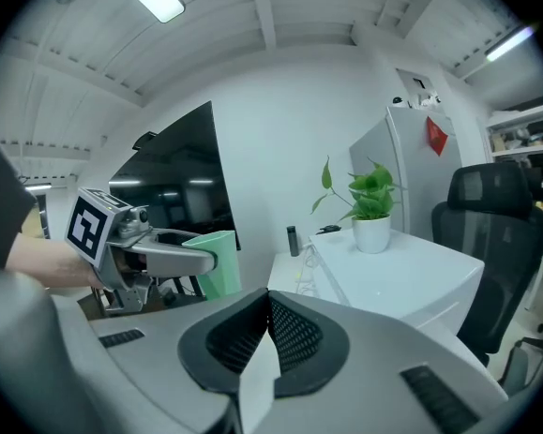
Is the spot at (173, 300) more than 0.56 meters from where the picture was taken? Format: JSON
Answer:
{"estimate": true}
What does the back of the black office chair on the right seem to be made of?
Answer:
Black mesh
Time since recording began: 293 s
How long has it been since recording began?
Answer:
293 s
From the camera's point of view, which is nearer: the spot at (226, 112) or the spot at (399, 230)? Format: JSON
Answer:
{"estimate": "spot at (399, 230)"}
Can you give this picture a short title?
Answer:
Robot grippers in a white office
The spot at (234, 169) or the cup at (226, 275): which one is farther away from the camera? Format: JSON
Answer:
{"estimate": "spot at (234, 169)"}
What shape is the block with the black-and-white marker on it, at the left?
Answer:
A cube
